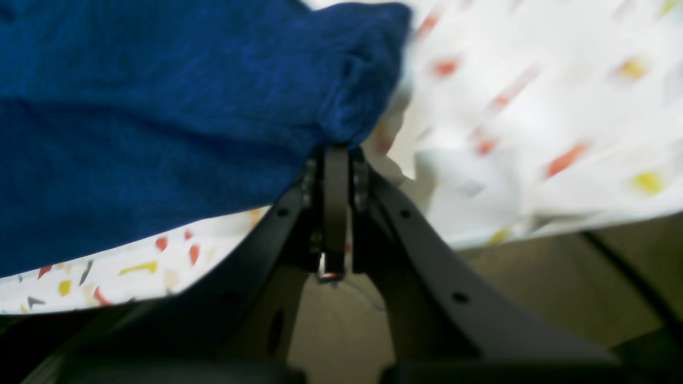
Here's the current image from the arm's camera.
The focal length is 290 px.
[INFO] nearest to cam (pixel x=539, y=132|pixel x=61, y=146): pixel x=539, y=132
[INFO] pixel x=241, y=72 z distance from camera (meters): 0.121
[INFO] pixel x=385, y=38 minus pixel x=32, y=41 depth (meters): -0.025
